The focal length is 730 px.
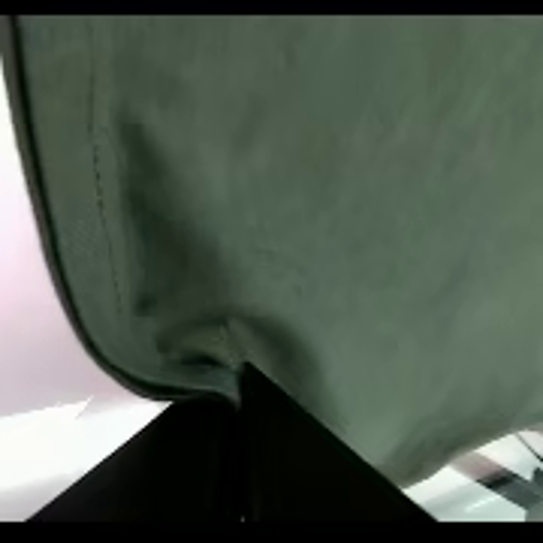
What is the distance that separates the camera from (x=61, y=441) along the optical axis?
165 millimetres

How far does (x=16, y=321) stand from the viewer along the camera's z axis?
143 mm

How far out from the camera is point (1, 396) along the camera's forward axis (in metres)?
0.150

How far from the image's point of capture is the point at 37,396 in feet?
0.508
